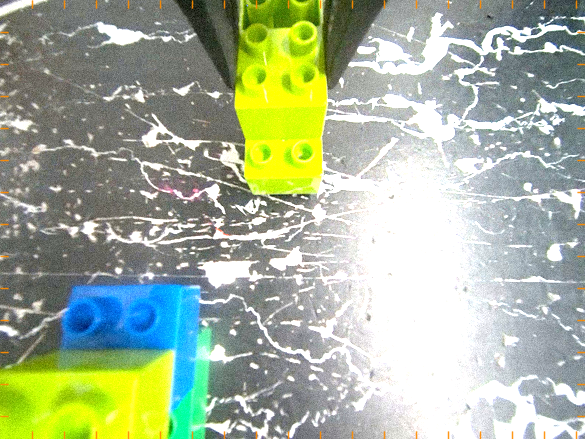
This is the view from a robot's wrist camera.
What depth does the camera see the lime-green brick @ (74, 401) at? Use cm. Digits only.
4.4
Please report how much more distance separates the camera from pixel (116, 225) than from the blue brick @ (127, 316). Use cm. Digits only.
4.8
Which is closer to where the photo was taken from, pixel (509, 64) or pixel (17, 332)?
pixel (17, 332)
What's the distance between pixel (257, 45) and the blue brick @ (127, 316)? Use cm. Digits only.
8.6
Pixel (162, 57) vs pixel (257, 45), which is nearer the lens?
pixel (257, 45)
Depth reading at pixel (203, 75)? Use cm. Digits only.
13.4
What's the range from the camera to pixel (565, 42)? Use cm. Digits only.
15.6
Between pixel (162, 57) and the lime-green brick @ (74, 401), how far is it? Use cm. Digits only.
15.3
